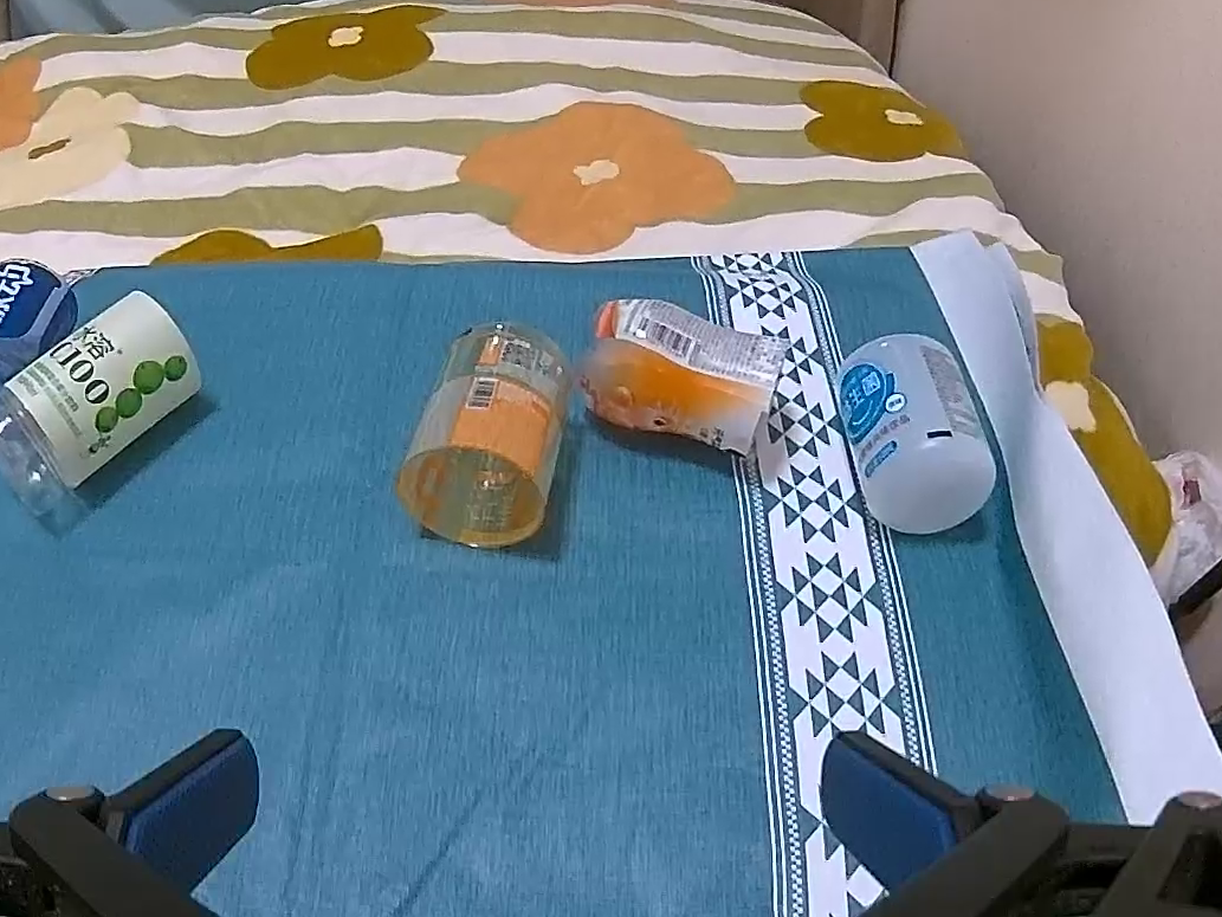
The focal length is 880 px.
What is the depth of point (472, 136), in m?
0.915
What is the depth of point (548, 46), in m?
1.031
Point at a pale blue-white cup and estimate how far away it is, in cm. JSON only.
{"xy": [911, 428], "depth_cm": 34.2}
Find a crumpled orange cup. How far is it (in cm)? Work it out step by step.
Position in the image: (680, 378)
Edges: (590, 350), (770, 400)
Apparent size = √((770 − 590)² + (400 − 350)²) = 187 px
Actual size ≈ 8.1 cm
Distance = focal length × actual size / apparent size = 880 × 8.1 / 187 = 38.1 cm
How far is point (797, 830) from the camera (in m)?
0.300
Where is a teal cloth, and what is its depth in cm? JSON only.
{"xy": [309, 656], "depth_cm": 34.5}
